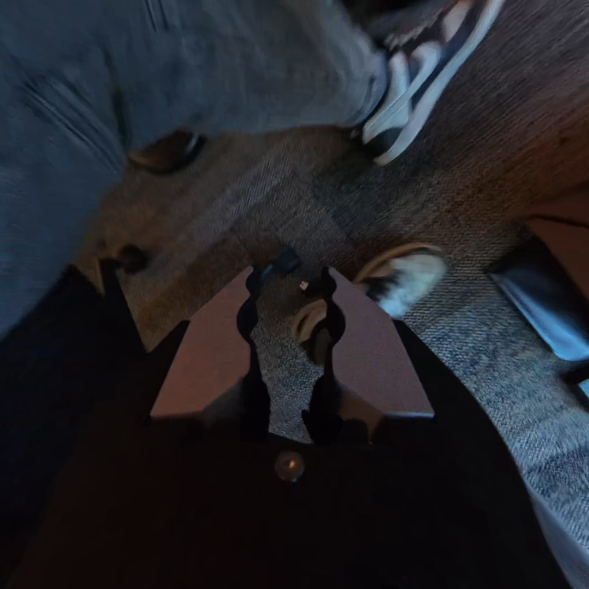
straight-line distance the carpet at [286, 367] to the point at [532, 488] (millimetres)	447
more distant: the carpet at [286, 367] or the point at [91, 259]	point at [91, 259]
the point at [500, 164] z-depth (millimetres)	417
